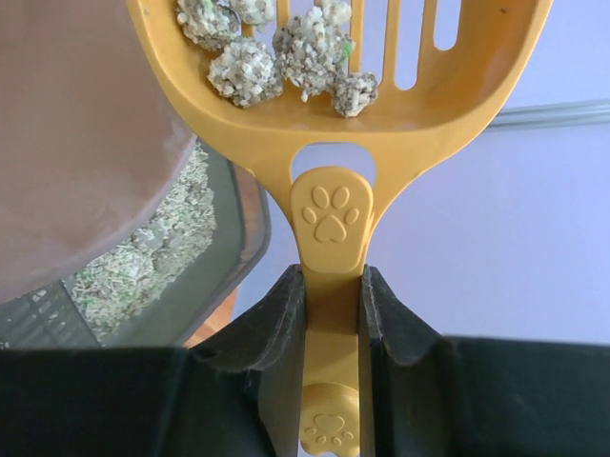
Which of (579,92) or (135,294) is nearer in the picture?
(135,294)

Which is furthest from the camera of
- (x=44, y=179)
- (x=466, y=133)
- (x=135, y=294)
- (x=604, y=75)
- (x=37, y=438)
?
(x=604, y=75)

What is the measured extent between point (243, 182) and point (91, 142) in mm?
385

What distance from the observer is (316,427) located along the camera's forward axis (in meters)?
0.142

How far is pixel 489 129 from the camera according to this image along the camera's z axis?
2.496 feet

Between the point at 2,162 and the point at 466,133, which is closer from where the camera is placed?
the point at 466,133

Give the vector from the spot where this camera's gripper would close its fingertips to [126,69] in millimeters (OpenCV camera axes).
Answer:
(-82, -88, 36)

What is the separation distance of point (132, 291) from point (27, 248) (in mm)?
366

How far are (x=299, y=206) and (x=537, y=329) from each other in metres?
0.592

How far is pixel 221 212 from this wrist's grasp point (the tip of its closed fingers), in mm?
453

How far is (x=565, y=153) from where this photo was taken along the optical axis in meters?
0.692

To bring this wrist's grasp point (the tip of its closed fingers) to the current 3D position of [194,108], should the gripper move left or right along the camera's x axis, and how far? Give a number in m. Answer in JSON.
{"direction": "left", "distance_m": 0.031}

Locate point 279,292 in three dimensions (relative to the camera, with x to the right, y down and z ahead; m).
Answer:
(-0.007, 0.018, 0.114)

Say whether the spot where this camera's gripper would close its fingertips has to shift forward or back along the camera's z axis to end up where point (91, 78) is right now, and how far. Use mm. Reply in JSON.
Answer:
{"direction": "forward", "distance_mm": 40}

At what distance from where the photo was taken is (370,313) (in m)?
0.097

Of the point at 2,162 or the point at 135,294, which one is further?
the point at 135,294

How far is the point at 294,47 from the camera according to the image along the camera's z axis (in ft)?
0.381

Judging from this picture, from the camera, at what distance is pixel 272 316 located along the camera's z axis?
3.81 inches

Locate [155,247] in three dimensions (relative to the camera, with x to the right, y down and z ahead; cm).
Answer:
(-17.5, 2.2, 49.2)

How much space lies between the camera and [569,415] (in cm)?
2.9

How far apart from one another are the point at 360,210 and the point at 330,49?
47mm

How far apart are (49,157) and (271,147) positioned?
4.54 inches

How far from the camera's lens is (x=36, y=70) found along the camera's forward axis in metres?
0.203

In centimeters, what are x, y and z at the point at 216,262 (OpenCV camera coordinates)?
(-11.8, 4.6, 56.1)

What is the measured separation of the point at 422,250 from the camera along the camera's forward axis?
69.5 cm

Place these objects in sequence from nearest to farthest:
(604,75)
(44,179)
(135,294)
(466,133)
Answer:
(466,133)
(44,179)
(135,294)
(604,75)

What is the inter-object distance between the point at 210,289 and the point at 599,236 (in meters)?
0.587
